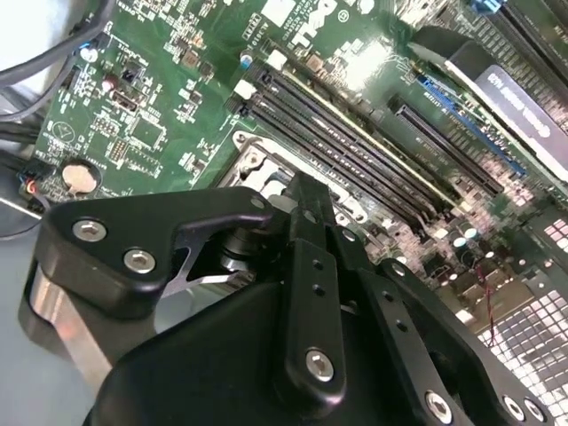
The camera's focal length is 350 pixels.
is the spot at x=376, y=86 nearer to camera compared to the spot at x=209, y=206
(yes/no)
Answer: No.
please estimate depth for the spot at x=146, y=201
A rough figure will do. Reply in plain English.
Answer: Maybe 9cm.
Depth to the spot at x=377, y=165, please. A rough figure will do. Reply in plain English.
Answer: 22cm.
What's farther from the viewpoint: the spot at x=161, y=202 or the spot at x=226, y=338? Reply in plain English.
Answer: The spot at x=161, y=202 lies farther out.
